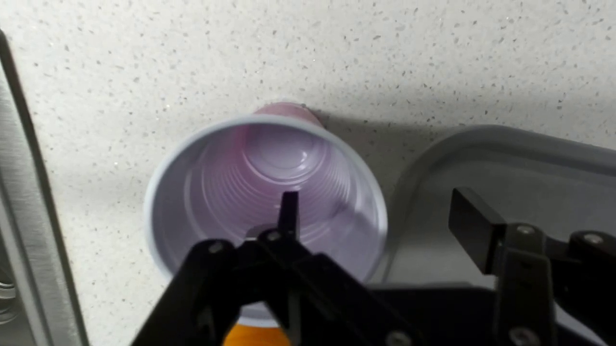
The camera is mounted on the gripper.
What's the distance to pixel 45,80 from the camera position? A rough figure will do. 9 in
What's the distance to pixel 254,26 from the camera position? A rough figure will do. 9 in
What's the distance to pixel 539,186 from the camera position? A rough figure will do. 10 in
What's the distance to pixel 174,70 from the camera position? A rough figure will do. 9 in
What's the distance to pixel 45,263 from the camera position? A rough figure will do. 11 in
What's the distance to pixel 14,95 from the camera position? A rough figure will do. 9 in
